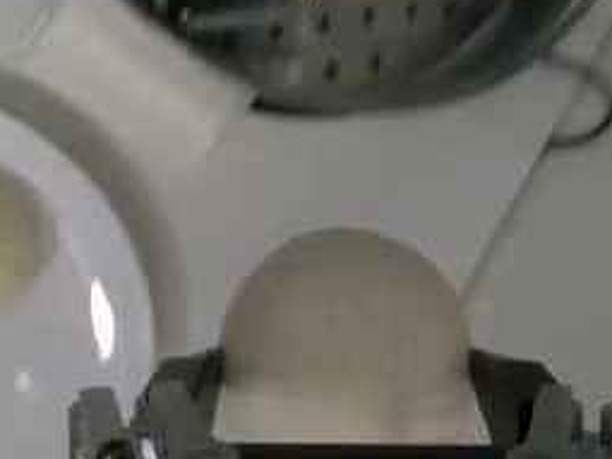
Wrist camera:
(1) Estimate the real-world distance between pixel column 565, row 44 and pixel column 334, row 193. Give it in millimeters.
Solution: 230 millimeters
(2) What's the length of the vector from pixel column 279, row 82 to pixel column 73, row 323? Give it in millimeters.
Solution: 216 millimeters
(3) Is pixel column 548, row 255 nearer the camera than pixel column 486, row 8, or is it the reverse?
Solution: pixel column 486, row 8
